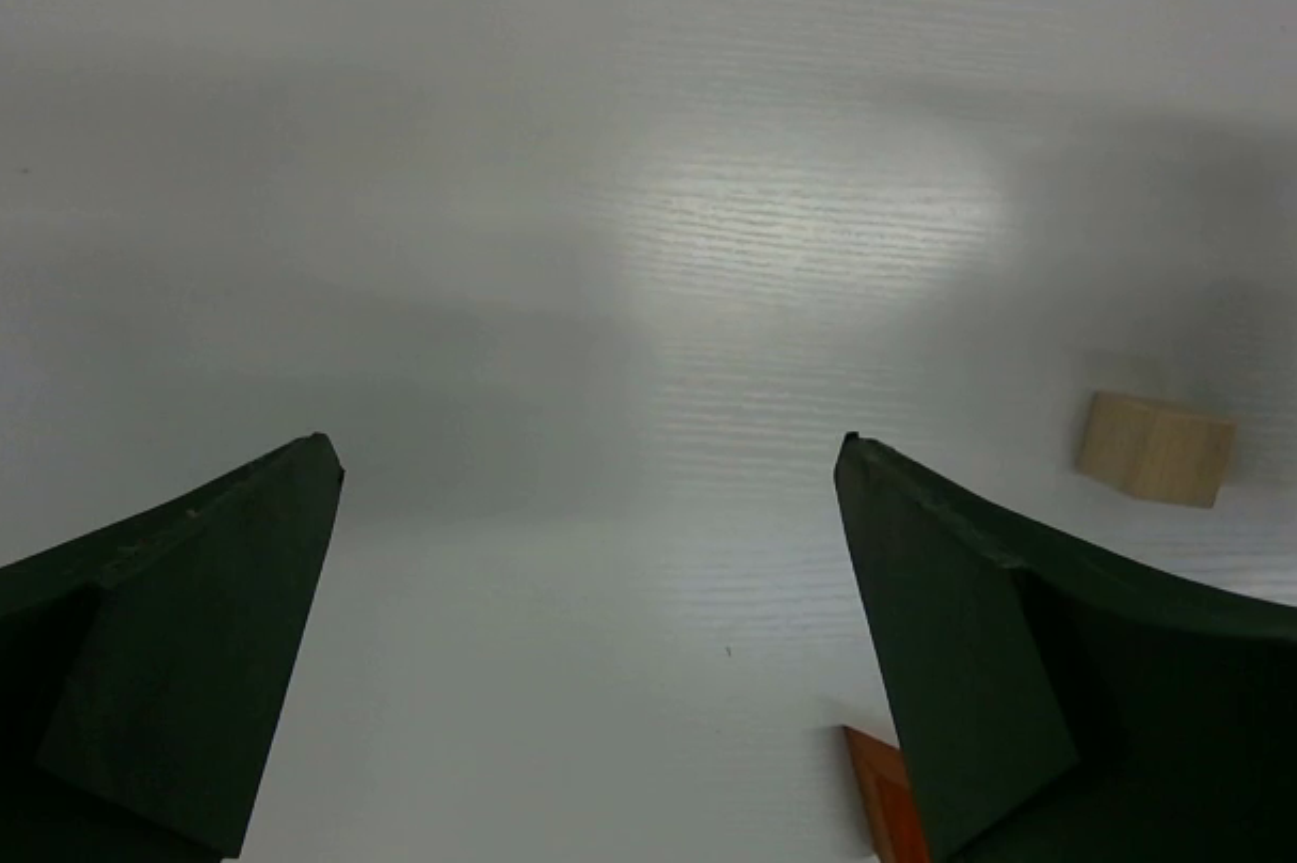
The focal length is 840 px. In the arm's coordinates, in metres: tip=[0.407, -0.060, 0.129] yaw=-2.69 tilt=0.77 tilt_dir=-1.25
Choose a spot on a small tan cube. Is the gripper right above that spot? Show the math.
Small tan cube: at (1161, 451)
Going straight down, the gripper lands at: (554, 370)
Offset right in the picture ≈ 0.189 m
Offset up in the picture ≈ -0.027 m
Picture right, in the arm's axes = (cos(yaw), sin(yaw)) = (cos(-2.69), sin(-2.69)) = (-0.900, -0.436)
Picture up, in the arm's axes = (-sin(yaw), cos(yaw)) = (0.436, -0.900)
Move = offset right × picture right + offset up × picture up = 0.189 × (-0.900, -0.436) + (-0.027) × (0.436, -0.900) = (-0.182, -0.058) m
New position = tip + move = (0.407, -0.060) + (-0.182, -0.058) = (0.225, -0.118) m
Distance to move = √((-0.182)² + (-0.058)²) = 0.191 m
Lined up (within 0.02 m)? 0.191 ≥ 0.02, so no
